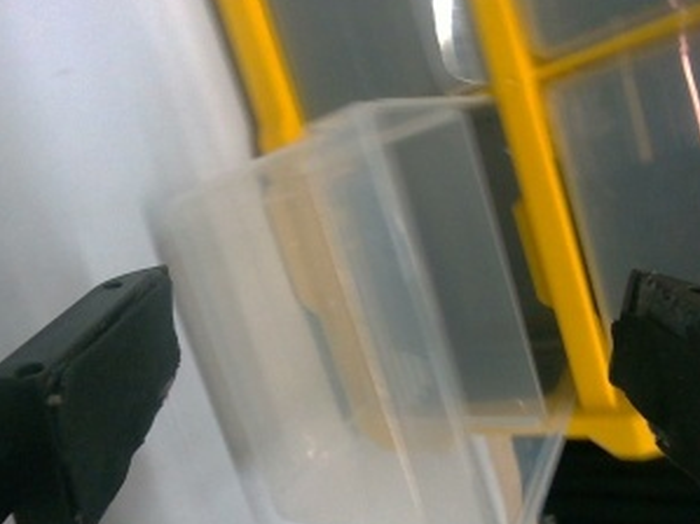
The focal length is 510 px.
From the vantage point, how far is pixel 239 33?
0.21 m

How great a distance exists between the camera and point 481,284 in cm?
18.1

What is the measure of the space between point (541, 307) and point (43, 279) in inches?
6.56

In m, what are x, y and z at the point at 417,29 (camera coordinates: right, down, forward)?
(0.024, -0.084, 0.183)

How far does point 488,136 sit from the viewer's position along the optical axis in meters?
0.18

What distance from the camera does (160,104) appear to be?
0.627 ft

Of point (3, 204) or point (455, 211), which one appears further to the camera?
point (455, 211)

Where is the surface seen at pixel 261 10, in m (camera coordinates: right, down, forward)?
(-0.037, -0.105, 0.212)

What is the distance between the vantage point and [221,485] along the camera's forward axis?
0.18 m

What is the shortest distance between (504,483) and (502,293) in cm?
6.1

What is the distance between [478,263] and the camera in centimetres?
18.0

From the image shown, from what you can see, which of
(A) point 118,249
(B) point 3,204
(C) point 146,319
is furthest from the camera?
(A) point 118,249

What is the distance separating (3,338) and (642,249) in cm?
19.5

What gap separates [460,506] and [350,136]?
0.290 feet

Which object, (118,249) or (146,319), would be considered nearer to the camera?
(146,319)

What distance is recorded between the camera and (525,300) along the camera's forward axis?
0.19m

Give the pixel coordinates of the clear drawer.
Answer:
(373, 323)

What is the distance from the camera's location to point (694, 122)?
0.15 m
